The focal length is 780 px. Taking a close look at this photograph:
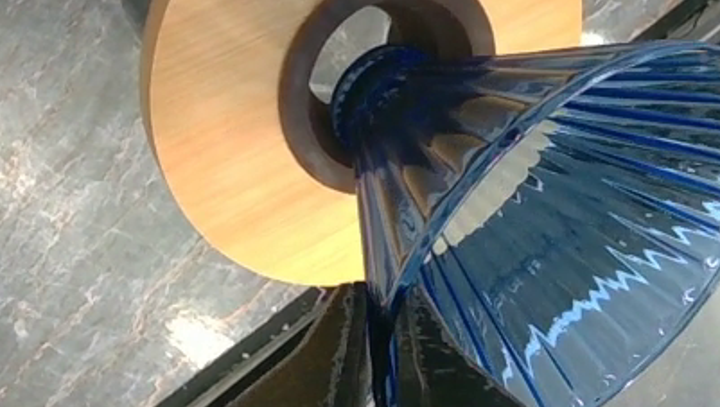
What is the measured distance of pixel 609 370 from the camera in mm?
174

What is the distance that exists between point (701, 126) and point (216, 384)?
0.31 meters

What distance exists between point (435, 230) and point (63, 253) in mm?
256

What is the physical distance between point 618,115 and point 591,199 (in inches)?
0.91

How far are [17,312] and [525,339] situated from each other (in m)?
0.25

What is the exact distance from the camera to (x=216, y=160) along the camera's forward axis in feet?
0.60

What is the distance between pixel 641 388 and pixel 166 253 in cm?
41.4

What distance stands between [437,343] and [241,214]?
0.316ft

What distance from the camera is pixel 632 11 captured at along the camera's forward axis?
1.361 ft

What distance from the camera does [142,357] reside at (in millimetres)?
382

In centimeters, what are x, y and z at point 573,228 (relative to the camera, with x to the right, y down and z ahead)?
(5.1, 0.6, 18.4)

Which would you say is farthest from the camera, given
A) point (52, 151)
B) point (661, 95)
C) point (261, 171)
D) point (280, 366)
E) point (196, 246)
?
point (196, 246)

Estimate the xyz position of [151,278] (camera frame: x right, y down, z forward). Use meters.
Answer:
(-0.096, 0.035, 0.362)

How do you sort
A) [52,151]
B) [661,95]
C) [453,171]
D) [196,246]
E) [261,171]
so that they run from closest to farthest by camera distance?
[453,171]
[661,95]
[261,171]
[52,151]
[196,246]

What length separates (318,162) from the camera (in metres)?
0.20

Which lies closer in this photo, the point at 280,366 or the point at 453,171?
the point at 280,366

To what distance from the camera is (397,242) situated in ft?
0.43

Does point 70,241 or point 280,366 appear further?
point 70,241

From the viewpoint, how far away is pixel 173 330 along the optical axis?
15.05 inches

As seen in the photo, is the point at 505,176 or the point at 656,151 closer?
the point at 656,151

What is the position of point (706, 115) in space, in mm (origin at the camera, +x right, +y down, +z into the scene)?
(71, -18, 155)

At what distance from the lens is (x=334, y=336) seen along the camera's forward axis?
11.1cm

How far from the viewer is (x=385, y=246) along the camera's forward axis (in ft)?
0.45
